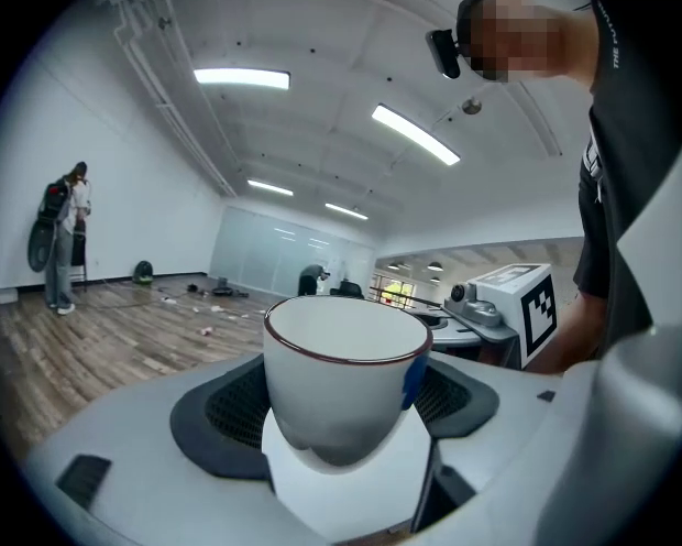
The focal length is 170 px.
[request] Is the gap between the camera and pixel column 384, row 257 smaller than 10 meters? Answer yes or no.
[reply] Yes
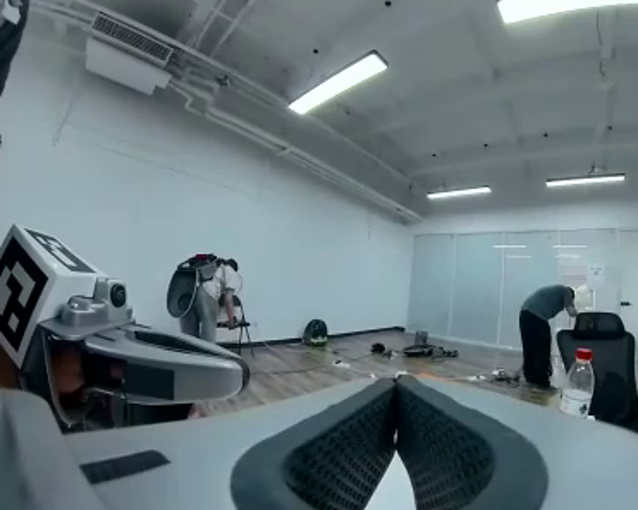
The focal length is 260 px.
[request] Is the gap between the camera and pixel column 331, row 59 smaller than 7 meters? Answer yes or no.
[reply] Yes
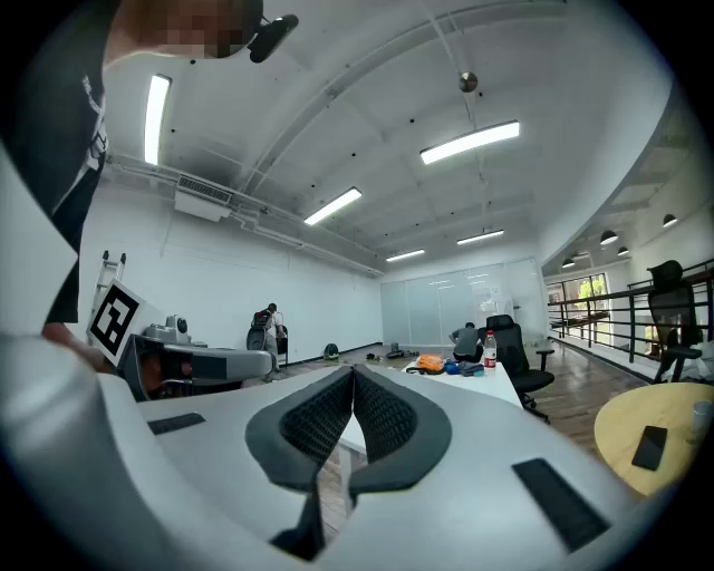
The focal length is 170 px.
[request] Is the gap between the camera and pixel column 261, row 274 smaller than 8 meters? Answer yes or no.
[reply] Yes
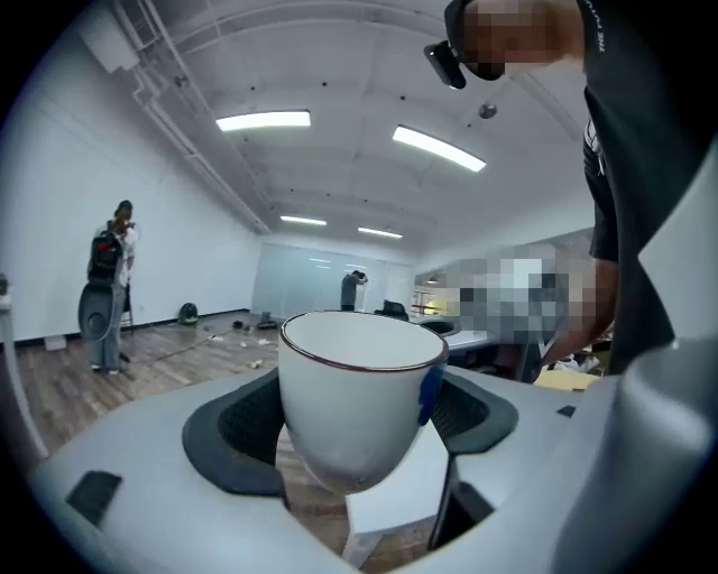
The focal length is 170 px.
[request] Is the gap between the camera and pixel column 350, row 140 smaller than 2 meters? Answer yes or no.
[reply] No
